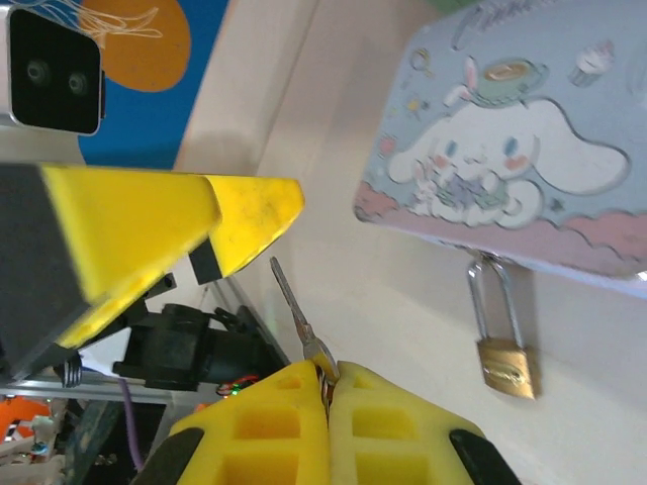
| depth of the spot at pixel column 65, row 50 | 16.1 centimeters |
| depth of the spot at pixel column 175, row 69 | 65.4 centimeters |
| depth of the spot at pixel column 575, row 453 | 18.2 centimeters |
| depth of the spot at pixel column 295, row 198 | 19.3 centimeters |
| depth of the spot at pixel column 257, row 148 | 74.5 centimeters |
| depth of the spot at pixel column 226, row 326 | 53.4 centimeters |
